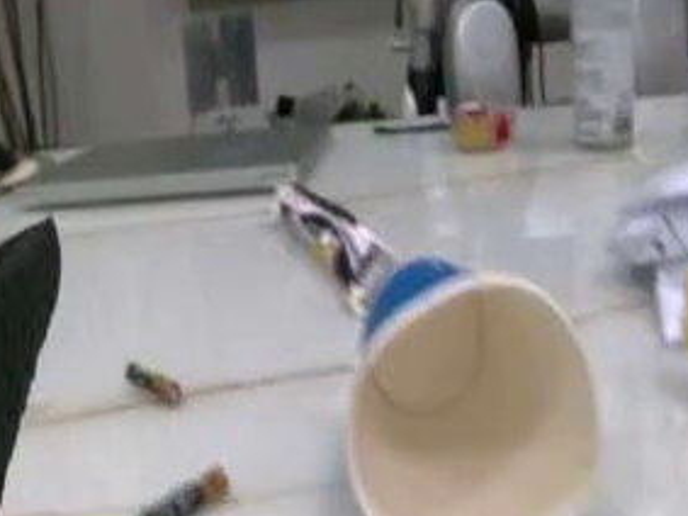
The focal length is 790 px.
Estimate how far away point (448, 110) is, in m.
1.024
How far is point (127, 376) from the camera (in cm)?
44.8
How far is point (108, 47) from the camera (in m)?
2.794
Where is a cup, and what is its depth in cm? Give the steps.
Position in the image: (475, 402)
Edges: (350, 404), (597, 446)
Apparent span = sqrt((597 - 350)^2 + (446 - 404)^2) = 251 px
Physical span ≈ 9.1 cm
Distance = focal length * physical span / apparent span = 790 * 9.1 / 251 = 28.6 cm
